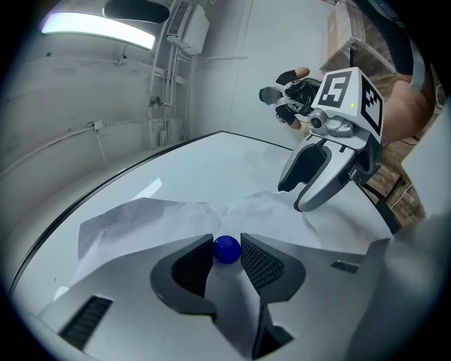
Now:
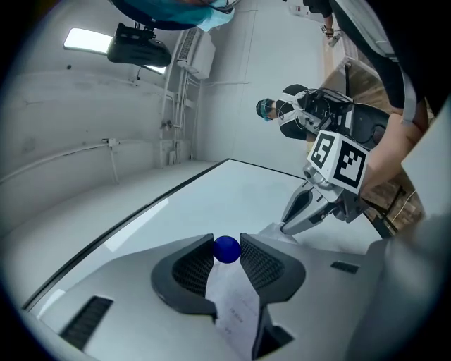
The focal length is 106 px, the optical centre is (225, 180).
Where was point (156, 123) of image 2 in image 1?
[144, 102]
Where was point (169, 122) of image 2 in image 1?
[158, 99]
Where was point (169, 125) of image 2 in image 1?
[158, 102]
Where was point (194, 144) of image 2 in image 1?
[187, 124]
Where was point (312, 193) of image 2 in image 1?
[326, 145]
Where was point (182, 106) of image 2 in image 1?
[172, 83]
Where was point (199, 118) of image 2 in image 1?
[191, 96]
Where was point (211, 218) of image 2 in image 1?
[190, 185]
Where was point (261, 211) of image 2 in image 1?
[256, 179]
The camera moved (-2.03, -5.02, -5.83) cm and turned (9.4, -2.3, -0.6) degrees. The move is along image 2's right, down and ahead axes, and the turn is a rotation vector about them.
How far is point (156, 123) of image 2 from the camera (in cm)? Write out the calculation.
Same point in image 1: (144, 102)
Lens distortion: too large to triangulate
Depth ≈ 144.9 cm
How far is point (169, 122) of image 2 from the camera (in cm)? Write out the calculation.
Same point in image 1: (158, 99)
Lens distortion: too large to triangulate
Depth ≈ 134.4 cm
